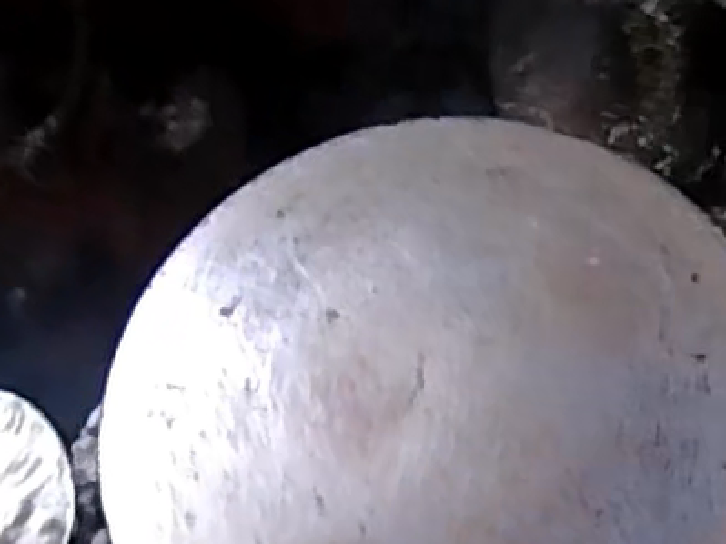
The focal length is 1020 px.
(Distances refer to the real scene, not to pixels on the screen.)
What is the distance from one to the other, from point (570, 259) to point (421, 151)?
0.12 m

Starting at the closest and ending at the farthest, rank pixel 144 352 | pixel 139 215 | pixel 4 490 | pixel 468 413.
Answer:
pixel 4 490 → pixel 468 413 → pixel 144 352 → pixel 139 215

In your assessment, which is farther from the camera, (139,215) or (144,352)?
(139,215)

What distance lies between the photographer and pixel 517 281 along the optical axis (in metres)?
0.59

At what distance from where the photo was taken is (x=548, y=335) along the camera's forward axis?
0.57 metres

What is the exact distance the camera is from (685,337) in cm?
56.7

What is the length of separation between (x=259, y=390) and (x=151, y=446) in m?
0.06

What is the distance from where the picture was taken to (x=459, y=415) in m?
0.56

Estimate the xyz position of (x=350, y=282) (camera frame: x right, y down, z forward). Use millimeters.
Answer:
(-5, 7, 613)

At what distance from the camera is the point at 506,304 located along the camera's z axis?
0.59 meters

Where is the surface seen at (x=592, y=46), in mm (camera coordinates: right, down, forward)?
(198, -196, 875)

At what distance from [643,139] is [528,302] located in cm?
29.5

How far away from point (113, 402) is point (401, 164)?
219mm

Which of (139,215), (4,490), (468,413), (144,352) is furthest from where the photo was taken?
(139,215)

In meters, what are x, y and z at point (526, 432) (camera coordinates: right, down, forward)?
(0.089, 0.087, 0.548)

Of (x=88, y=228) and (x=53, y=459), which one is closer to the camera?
(x=53, y=459)

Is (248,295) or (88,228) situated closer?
(248,295)

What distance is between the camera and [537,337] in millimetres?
575

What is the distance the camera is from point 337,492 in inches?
21.61

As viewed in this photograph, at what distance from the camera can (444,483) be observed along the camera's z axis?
54.0 cm

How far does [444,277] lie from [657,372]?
13.6cm

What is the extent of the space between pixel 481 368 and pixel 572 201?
5.03 inches

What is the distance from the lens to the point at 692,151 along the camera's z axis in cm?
81.8
